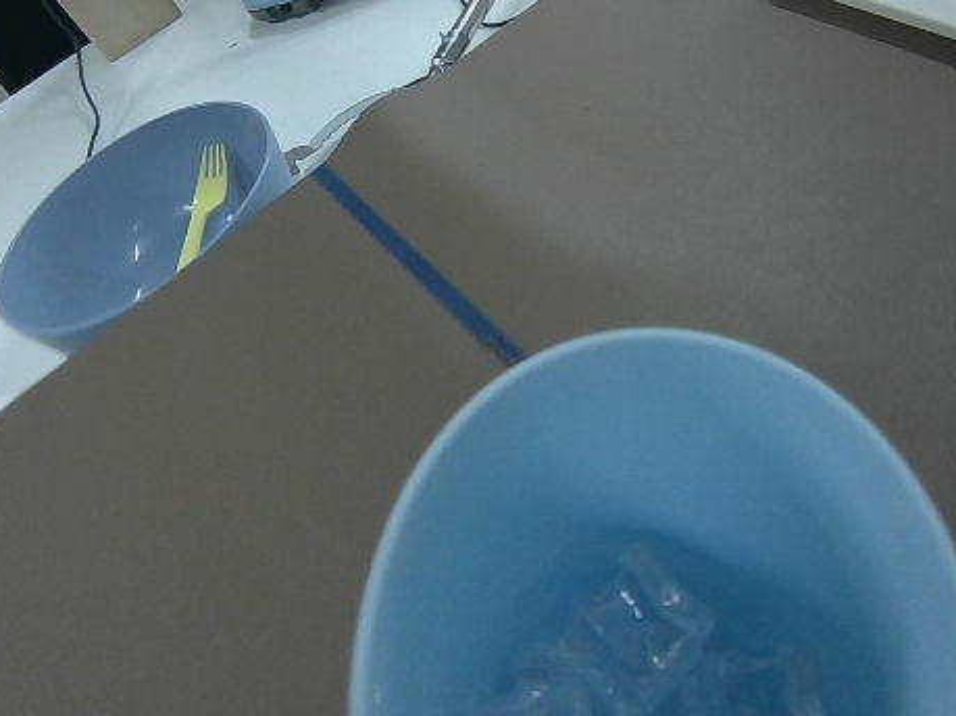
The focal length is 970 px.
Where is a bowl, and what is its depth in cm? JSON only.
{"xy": [94, 252], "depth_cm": 66.5}
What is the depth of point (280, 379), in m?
0.45
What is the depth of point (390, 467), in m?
0.39
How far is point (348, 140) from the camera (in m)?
0.57
